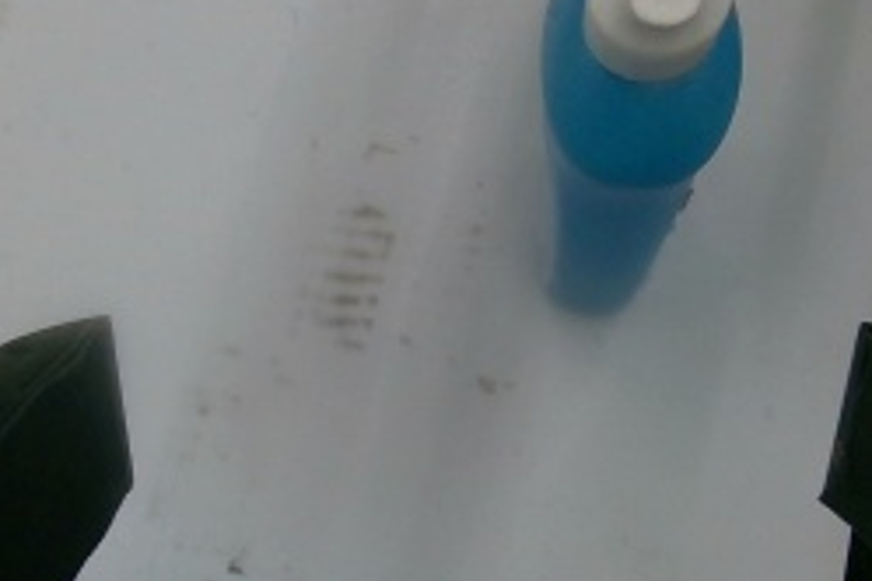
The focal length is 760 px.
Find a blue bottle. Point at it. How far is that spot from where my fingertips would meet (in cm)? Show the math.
Where the fingertips would meet: at (464, 373), depth ≈ 11.4 cm
Blue bottle: at (639, 22), depth ≈ 16.8 cm
Ahead = object depth - fingertip depth = 16.8 - 11.4 = 5.4 cm
Right of the fingertips ≈ 4.3 cm
Down from the fingertips ≈ -7.4 cm
Distance = √(ahead² + right² + down²) = √(5.4² + 4.3² + (-7.4)²) = 10.1 cm
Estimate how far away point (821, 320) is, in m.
0.336
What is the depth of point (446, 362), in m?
0.356
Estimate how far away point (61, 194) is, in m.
0.404
